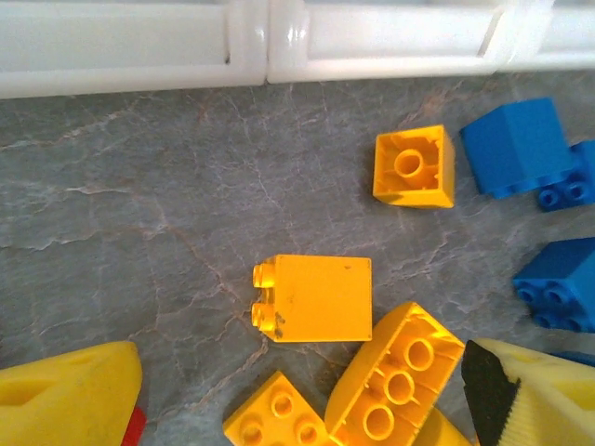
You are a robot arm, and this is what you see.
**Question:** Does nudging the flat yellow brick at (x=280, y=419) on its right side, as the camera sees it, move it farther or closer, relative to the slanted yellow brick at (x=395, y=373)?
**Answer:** farther

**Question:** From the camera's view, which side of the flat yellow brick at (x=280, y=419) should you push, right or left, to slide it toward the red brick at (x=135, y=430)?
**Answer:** right

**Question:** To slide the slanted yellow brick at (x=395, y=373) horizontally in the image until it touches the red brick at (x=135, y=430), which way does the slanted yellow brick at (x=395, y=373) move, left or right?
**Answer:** left

